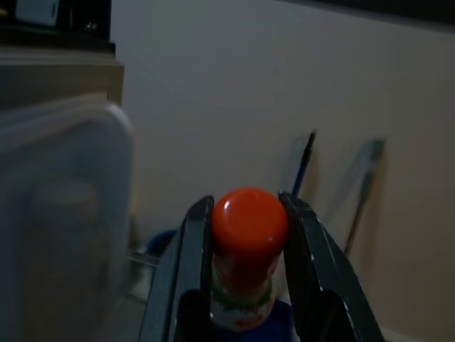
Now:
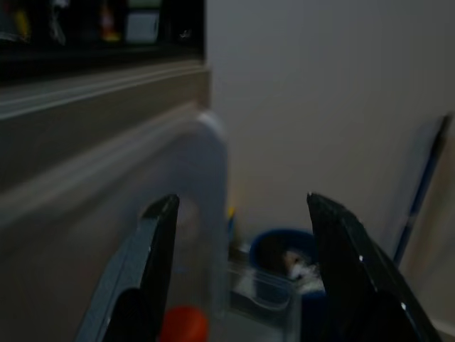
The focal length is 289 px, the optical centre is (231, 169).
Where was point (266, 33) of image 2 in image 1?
[168, 40]
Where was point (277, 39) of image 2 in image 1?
[178, 47]
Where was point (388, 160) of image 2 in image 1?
[270, 167]
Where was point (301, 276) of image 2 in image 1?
hidden
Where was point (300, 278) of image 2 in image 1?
hidden
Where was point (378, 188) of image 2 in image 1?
hidden
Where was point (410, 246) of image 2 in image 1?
hidden
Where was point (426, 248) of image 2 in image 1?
hidden
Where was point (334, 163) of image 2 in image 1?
[226, 168]
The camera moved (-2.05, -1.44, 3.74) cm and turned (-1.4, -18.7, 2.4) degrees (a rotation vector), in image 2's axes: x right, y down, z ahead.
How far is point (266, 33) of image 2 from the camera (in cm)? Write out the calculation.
Match in image 1: (168, 40)
Lens distortion: small
Without the rotation = (168, 40) rotated by (1.4, 18.7, -2.4) degrees = (258, 35)
Disparity in x = 258 - 266 = -8 px, too small to triangulate
Depth by eye ≈ 80.0 cm
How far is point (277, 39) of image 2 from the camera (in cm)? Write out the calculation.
Match in image 1: (178, 47)
Lens distortion: small
Without the rotation = (178, 47) rotated by (1.4, 18.7, -2.4) degrees = (268, 40)
Disparity in x = 268 - 277 = -9 px, too small to triangulate
Depth by eye ≈ 79.3 cm
